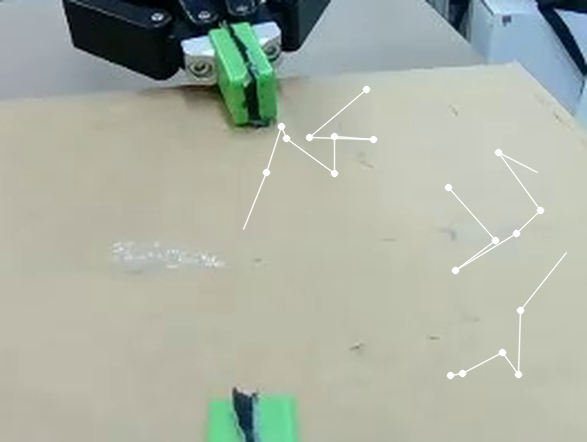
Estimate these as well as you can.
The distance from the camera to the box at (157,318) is 205 millimetres.
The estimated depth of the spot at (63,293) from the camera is 212 millimetres.
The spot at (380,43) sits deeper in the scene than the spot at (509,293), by 439 millimetres.
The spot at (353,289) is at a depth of 217 millimetres.
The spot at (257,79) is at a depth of 288 millimetres.
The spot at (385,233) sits 239 millimetres from the camera.
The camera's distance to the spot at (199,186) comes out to 261 millimetres.
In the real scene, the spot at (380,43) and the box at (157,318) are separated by 489 millimetres, point to point.
